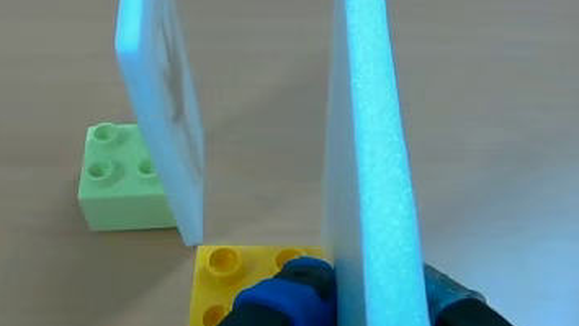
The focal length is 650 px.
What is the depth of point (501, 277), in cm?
21.2
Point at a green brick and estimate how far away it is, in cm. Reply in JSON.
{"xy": [125, 174], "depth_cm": 19.7}
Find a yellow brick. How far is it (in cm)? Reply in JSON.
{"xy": [208, 292], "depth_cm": 17.6}
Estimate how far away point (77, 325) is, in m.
0.196
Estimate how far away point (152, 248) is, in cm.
21.1
